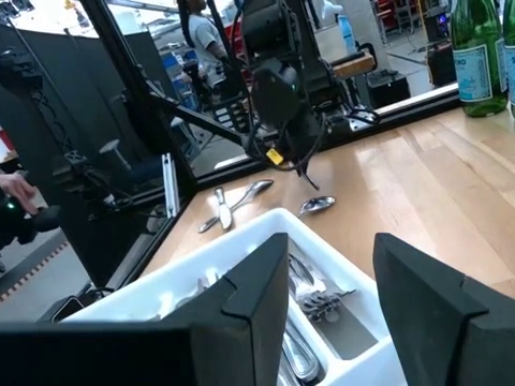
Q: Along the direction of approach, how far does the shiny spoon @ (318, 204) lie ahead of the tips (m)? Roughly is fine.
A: Around 0.40 m
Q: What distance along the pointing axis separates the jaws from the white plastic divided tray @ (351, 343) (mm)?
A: Around 131 mm
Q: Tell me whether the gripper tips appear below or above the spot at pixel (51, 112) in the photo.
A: Below
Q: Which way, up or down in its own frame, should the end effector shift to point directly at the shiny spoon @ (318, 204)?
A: Down
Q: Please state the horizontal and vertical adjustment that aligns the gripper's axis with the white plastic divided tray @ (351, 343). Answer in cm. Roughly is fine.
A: 3 cm to the right, 16 cm down
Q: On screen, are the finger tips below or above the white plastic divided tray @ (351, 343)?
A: Above
